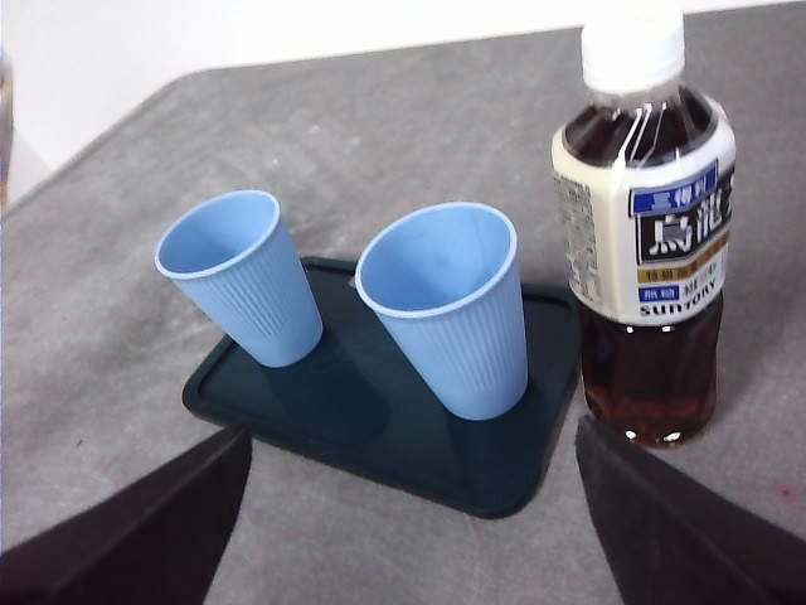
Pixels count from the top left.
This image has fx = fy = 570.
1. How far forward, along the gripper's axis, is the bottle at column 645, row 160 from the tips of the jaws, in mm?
83 mm
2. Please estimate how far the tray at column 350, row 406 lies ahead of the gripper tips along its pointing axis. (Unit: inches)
8.3 in
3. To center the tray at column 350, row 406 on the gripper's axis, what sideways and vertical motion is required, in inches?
left: 1.6 in, down: 4.8 in
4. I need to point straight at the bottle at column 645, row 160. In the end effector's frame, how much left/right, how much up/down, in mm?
right: 74 mm, up: 48 mm
